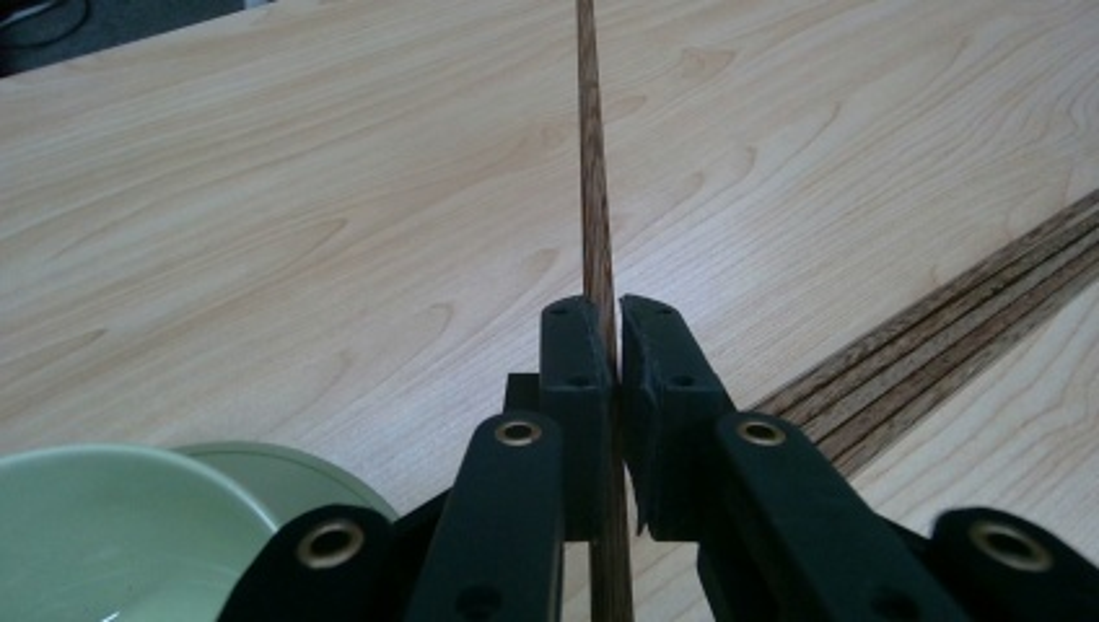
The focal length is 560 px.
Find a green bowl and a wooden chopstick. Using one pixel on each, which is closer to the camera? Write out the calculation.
Green bowl: at (136, 532), depth: about 13.4 cm
Wooden chopstick: at (859, 397), depth: about 20.4 cm
Depths: 13.4 < 20.4
Closer to the camera: green bowl
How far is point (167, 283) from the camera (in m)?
0.223
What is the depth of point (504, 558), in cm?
5.3
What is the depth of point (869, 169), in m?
0.270
